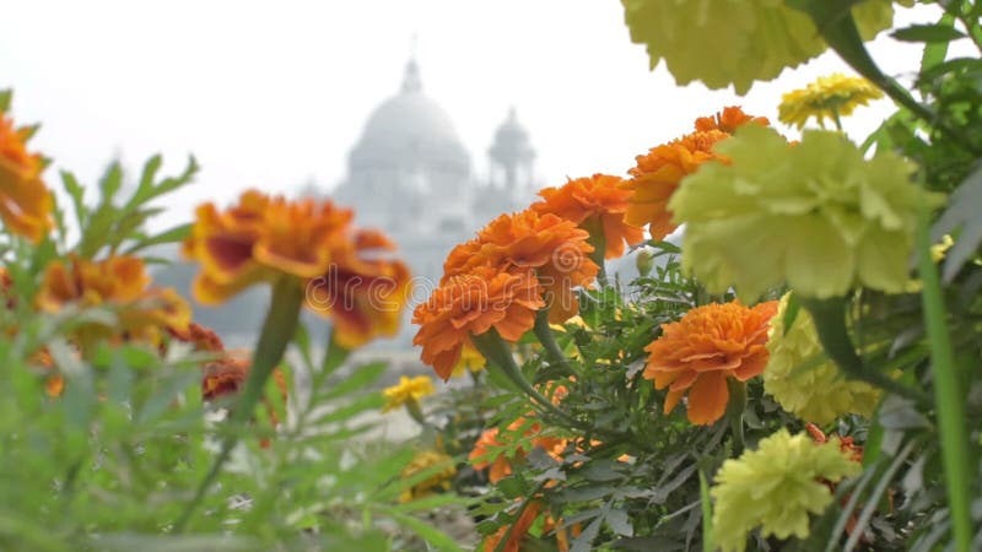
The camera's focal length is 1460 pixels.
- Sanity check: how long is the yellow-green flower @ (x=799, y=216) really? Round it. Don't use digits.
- Eight centimetres
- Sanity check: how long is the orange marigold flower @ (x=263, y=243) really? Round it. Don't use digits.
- Five centimetres
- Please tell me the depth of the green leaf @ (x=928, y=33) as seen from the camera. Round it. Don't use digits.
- Fifty-four centimetres
